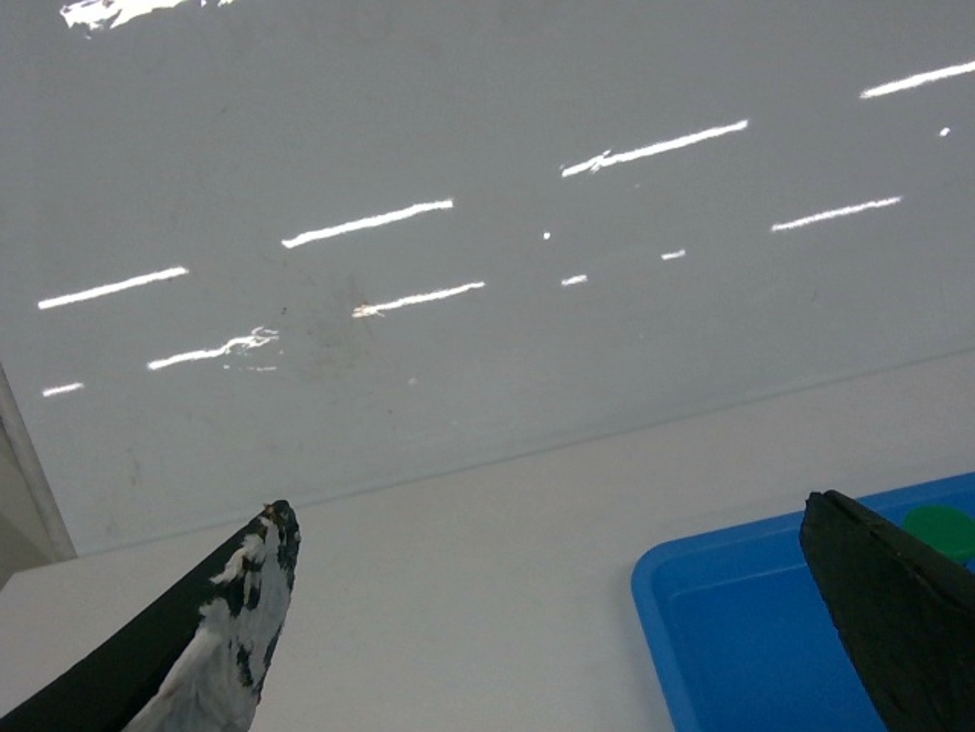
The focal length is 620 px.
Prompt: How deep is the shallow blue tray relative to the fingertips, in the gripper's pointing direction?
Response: It's 16.9 cm.

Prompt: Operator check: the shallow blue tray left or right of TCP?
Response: Right, that's it.

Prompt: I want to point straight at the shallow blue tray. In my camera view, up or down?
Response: Down, in the image.

